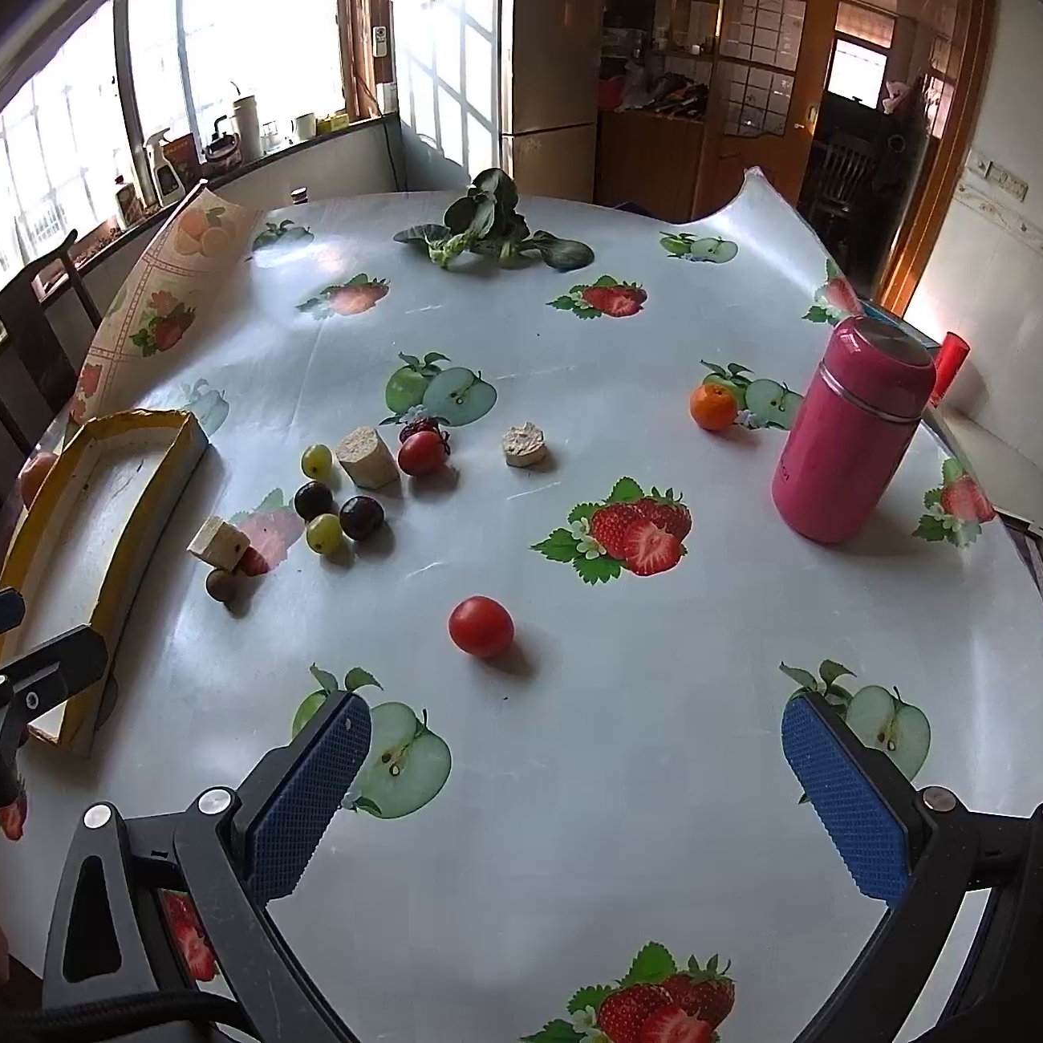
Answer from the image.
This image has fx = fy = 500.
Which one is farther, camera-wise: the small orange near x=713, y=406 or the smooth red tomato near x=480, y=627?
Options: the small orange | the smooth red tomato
the small orange
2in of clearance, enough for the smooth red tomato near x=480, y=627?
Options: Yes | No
Yes
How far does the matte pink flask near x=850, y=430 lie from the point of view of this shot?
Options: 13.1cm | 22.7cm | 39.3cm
22.7cm
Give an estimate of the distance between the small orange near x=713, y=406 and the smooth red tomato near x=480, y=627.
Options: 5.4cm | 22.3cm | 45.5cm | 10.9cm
22.3cm
